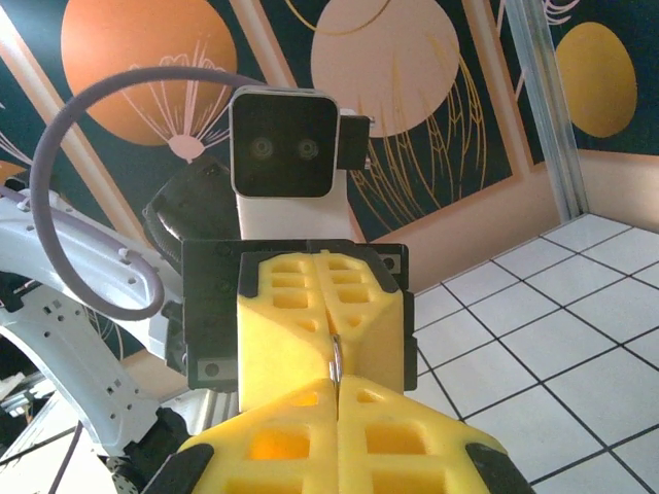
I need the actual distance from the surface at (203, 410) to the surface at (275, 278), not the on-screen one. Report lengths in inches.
They're about 26 in apart.
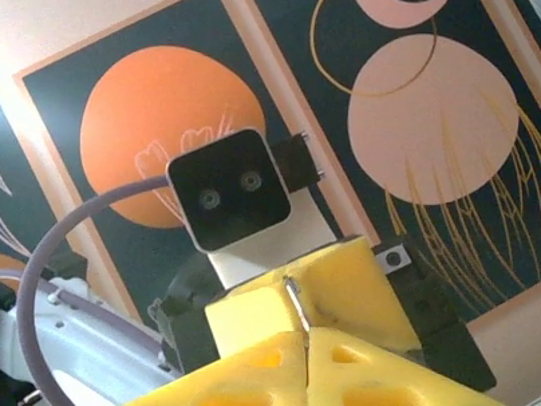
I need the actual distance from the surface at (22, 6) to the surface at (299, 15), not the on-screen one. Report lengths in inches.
They're about 16 in apart.
